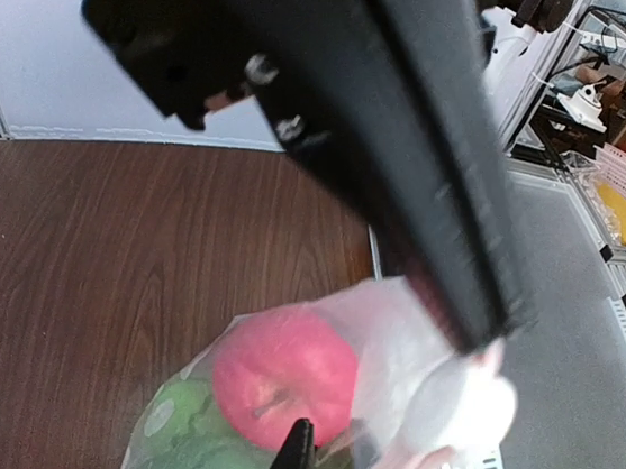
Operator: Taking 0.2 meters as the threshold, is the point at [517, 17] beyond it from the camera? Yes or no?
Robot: Yes
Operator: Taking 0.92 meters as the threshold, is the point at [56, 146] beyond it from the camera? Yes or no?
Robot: No
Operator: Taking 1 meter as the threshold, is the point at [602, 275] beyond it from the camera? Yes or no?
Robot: No
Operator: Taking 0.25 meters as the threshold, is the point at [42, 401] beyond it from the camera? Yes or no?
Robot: Yes
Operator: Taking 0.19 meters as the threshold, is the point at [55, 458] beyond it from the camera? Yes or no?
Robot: Yes
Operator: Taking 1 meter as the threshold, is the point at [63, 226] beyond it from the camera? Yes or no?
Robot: No
